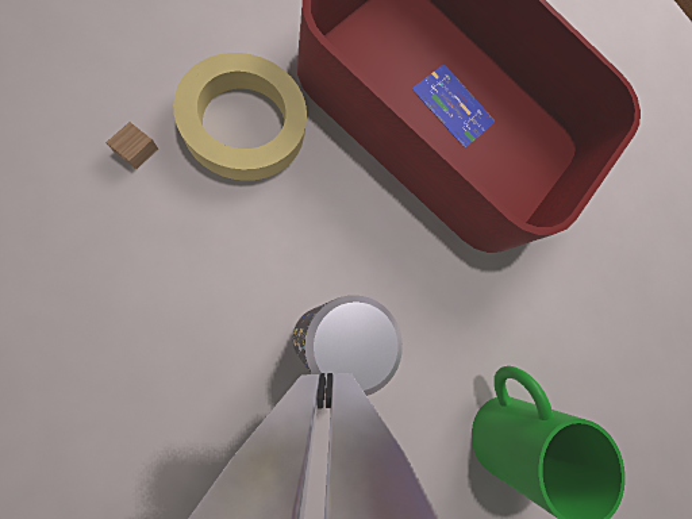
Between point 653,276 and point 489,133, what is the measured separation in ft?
0.816

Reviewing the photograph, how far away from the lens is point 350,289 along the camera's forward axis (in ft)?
1.056

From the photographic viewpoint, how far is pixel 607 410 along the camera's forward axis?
352 mm

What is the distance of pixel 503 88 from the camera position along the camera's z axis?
0.398 m

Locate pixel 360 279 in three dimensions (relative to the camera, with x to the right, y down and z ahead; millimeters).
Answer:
(13, 18, 326)

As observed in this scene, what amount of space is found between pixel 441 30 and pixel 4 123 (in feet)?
1.423

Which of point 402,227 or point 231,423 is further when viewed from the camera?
point 402,227

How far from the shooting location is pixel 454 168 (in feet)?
0.931

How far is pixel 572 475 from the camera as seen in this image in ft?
0.931

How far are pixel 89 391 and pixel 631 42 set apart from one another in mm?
720

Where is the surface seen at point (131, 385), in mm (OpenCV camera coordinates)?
(-169, 99, 273)

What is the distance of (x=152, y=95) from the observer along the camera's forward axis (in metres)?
0.319

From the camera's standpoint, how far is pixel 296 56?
1.168 feet

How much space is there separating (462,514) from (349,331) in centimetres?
24.6

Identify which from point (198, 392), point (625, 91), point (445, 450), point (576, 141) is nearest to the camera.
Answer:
point (198, 392)

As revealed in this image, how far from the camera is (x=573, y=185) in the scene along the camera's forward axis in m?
0.340

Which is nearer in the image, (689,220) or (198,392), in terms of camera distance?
(198,392)
